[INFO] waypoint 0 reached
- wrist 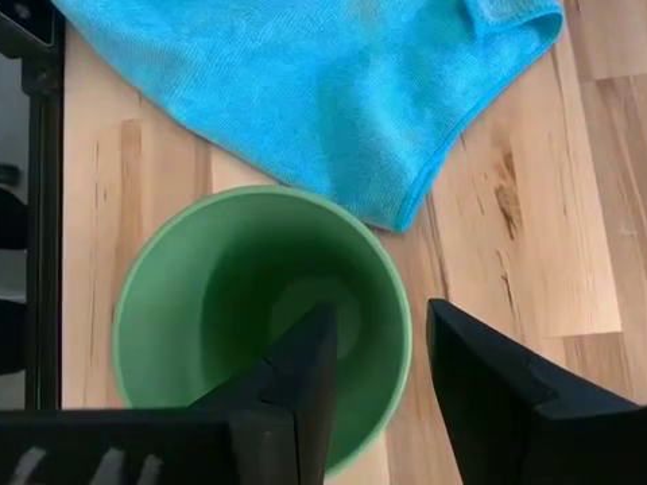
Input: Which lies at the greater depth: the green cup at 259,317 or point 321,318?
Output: green cup at 259,317
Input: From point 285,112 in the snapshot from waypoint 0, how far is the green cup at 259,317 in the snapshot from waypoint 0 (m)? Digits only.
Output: 0.119
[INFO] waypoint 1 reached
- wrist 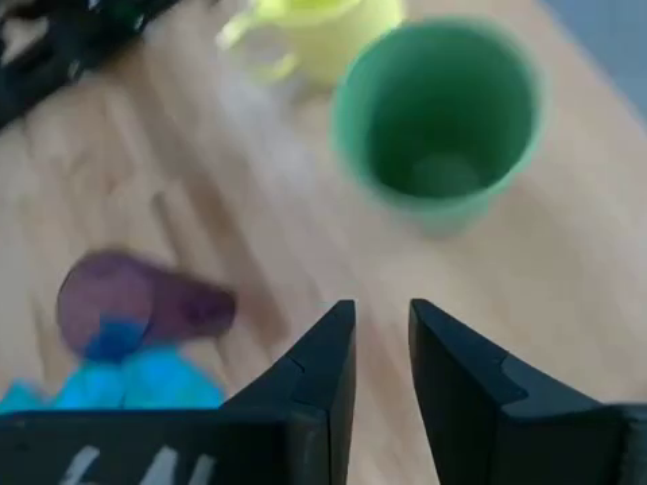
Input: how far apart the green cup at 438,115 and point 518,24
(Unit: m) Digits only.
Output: 0.117
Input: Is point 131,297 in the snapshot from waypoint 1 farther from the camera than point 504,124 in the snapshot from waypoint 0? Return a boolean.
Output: True
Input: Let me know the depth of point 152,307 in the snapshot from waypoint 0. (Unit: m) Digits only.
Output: 0.140
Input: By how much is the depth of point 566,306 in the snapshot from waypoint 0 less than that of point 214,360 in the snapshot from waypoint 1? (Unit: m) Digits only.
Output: 0.247
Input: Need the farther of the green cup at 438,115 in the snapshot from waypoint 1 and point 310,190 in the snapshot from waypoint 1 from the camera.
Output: point 310,190 in the snapshot from waypoint 1
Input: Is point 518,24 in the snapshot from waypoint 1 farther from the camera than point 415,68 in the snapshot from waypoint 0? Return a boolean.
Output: True
